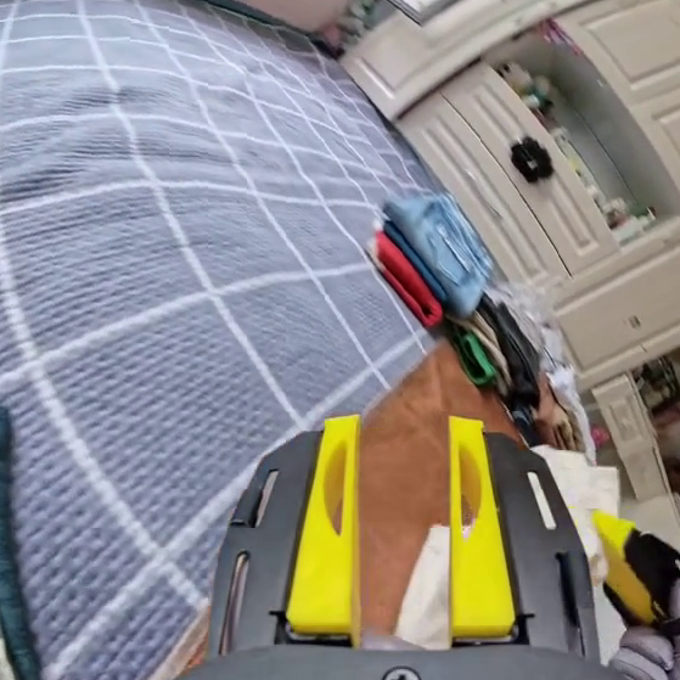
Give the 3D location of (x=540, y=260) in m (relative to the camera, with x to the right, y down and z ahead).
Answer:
(1.162, -0.529, 1.821)

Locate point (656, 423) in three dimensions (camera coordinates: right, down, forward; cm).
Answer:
(276.9, 58.6, 209.9)

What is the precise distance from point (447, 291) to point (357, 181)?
0.467m

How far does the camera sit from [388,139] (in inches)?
66.47

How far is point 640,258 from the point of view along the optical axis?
1476 millimetres

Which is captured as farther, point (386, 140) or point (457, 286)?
point (386, 140)

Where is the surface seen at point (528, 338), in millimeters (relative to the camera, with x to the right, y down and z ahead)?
(813, -36, 1353)

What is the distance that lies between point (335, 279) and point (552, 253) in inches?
66.32

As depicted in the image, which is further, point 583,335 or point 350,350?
point 583,335

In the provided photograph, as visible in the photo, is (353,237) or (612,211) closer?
(353,237)

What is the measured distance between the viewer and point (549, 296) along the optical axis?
5.926 feet

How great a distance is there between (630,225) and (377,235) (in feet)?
5.790

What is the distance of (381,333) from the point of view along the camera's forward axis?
0.749 meters

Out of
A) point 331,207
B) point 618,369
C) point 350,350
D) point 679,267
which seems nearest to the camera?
point 350,350

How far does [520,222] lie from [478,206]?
0.259m

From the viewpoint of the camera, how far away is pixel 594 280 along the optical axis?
1659mm

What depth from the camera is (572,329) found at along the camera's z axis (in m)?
1.809

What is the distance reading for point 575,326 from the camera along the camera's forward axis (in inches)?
70.58

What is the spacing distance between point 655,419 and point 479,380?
2.653m

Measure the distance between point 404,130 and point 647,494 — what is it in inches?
125.74

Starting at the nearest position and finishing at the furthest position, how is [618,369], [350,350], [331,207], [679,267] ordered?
[350,350] → [331,207] → [679,267] → [618,369]

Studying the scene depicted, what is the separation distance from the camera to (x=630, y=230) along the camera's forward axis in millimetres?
1554

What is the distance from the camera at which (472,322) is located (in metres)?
1.061
